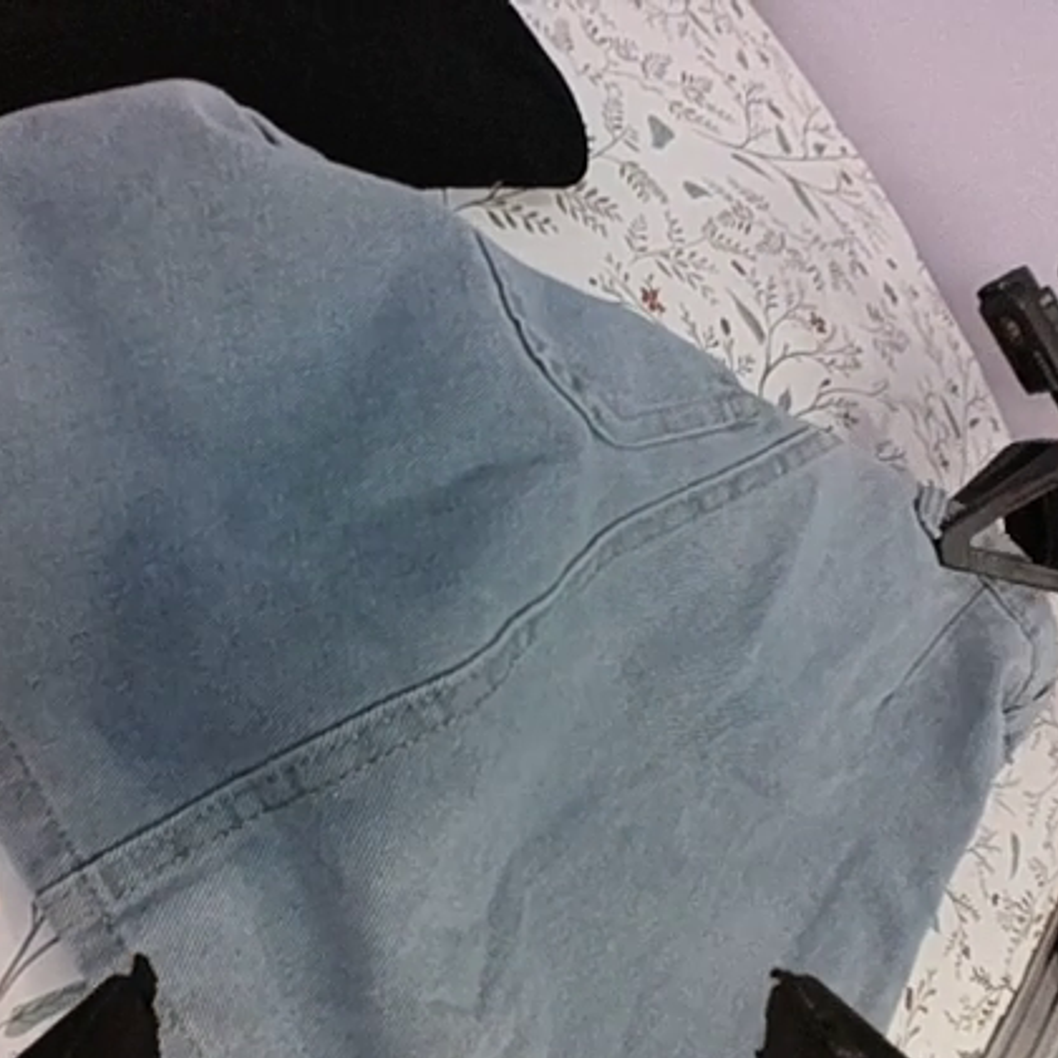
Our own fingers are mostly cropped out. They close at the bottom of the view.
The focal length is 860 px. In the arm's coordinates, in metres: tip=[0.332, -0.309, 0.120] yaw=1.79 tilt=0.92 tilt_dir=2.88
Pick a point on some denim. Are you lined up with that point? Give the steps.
Denim: at (424, 668)
Going straight down, the gripper lands at: (213, 950)
Offset right in the image ≈ 0.054 m
Offset up in the image ≈ 0.075 m
Image right, in the arm's axes = (cos(yaw), sin(yaw)) = (cos(1.79), sin(1.79)) = (-0.217, 0.976)
Image up, in the arm's axes = (-sin(yaw), cos(yaw)) = (-0.976, -0.217)
Move = offset right × image right + offset up × image up = 0.054 × (-0.217, 0.976) + 0.075 × (-0.976, -0.217) = (-0.085, 0.036) m
Target = tip + move = (0.332, -0.309) + (-0.085, 0.036) = (0.247, -0.273) m
Length of the move = √((-0.085)² + 0.036²) = 0.092 m
Lined up (within 0.02 m)? 0.092 ≥ 0.02, so no
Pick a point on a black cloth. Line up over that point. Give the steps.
Black cloth: at (429, 94)
Going straight down, the gripper lands at: (213, 950)
Offset right in the image ≈ 0.044 m
Offset up in the image ≈ 0.293 m
Image right, in the arm's axes = (cos(yaw), sin(yaw)) = (cos(1.79), sin(1.79)) = (-0.217, 0.976)
Image up, in the arm's axes = (-sin(yaw), cos(yaw)) = (-0.976, -0.217)
Move = offset right × image right + offset up × image up = 0.044 × (-0.217, 0.976) + 0.293 × (-0.976, -0.217) = (-0.296, -0.021) m
Target = tip + move = (0.332, -0.309) + (-0.296, -0.021) = (0.036, -0.330) m
Length of the move = √((-0.296)² + (-0.021)²) = 0.297 m
Lined up to begin with (within 0.02 m)? 0.297 ≥ 0.02, so no
